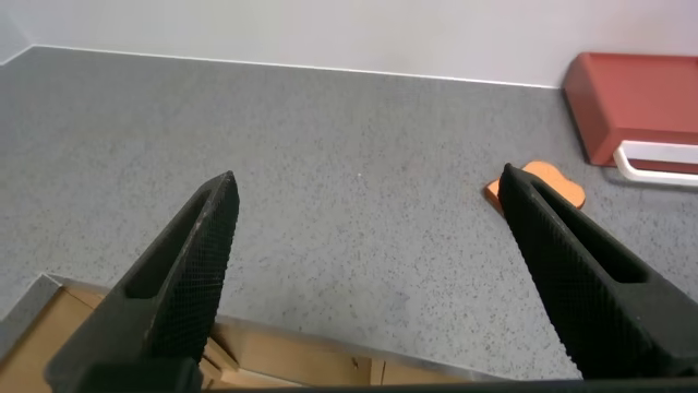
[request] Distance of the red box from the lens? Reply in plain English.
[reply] The red box is at a depth of 53.9 cm.
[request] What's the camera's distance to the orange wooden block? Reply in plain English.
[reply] Measured from the camera, the orange wooden block is 49.0 cm away.
